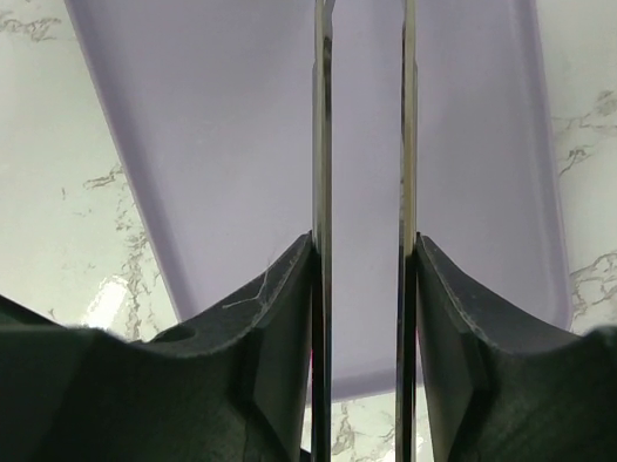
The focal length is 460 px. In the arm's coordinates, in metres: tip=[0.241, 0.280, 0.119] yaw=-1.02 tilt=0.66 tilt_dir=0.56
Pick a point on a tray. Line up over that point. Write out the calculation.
Tray: at (198, 56)
Spot straight below the gripper: (367, 180)
Gap right in the image ≈ -0.086 m
Gap up in the image ≈ 0.066 m
Image right, in the arm's axes = (cos(yaw), sin(yaw)) = (cos(-1.02), sin(-1.02)) = (0.523, -0.852)
Image up, in the arm's axes = (-sin(yaw), cos(yaw)) = (0.852, 0.523)
Move = gap right * image right + gap up * image up = -0.086 * (0.523, -0.852) + 0.066 * (0.852, 0.523) = (0.011, 0.108) m
Target = tip + move = (0.241, 0.280) + (0.011, 0.108) = (0.252, 0.388) m
Length of the move = sqrt(0.011^2 + 0.108^2) = 0.109 m
Lined up before moving (within 0.02 m)? 0.109 >= 0.02, so no
